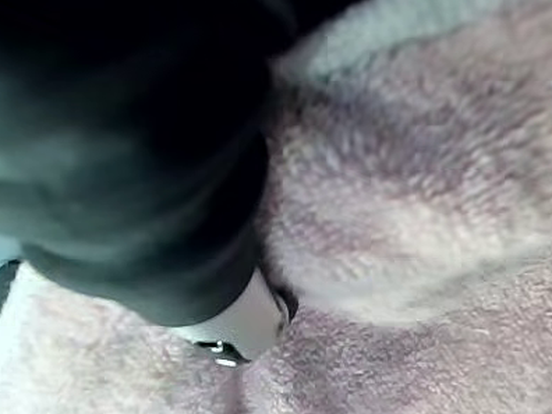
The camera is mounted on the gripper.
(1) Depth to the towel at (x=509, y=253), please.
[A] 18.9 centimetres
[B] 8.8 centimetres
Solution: B
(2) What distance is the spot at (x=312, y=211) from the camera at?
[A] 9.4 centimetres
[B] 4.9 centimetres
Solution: A
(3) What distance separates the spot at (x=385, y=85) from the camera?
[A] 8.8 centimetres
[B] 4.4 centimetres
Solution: A
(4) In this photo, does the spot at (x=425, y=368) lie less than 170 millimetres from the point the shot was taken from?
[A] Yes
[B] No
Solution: A
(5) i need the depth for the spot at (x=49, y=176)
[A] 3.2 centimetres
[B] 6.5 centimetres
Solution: B
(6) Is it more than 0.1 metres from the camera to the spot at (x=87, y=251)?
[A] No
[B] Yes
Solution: A
